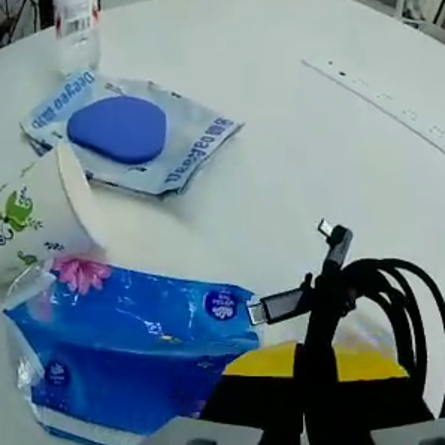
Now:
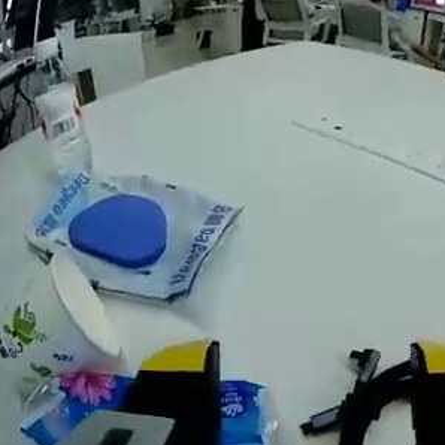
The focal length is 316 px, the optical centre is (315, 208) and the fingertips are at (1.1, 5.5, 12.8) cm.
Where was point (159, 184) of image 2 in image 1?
[164, 91]
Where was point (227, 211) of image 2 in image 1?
[228, 124]
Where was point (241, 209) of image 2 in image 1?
[241, 125]
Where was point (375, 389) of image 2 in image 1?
[349, 279]
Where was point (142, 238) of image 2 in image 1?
[141, 138]
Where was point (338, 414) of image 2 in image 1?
[299, 302]
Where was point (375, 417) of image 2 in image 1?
[350, 307]
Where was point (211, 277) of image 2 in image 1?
[204, 181]
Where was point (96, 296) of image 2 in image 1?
[89, 187]
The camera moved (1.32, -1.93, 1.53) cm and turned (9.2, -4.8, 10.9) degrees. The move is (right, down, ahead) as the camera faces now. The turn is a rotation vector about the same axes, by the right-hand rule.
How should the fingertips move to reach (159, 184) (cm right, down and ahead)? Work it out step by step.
Match in image 1: (164, 91)
Lens distortion: too large to triangulate
Depth by eye ≈ 28.3 cm
Right of the camera ≈ -15.4 cm
Down from the camera ≈ -2.4 cm
From the fingertips = (right, down, depth) - fingertips = (-15.4, -2.4, 28.3) - (1.1, 5.5, 12.8) = (-16.5, -7.9, 15.5) cm
Would the fingertips close on that exact spot? no
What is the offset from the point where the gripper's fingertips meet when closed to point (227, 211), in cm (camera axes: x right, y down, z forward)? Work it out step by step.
Match in image 1: (228, 124)
Lens distortion: too large to triangulate
Depth by eye ≈ 25.7 cm
Right of the camera = (x - centre x) · depth / focal length = (227 - 315) · 25.7 / 316 = -7.2 cm
Down from the camera = (y - centre y) · depth / focal length = (211 - 208) · 25.7 / 316 = 0.2 cm
From the fingertips = (right, down, depth) - fingertips = (-7.2, 0.2, 25.7) - (1.1, 5.5, 12.8) = (-8.3, -5.3, 12.9) cm
Would the fingertips close on that exact spot? no
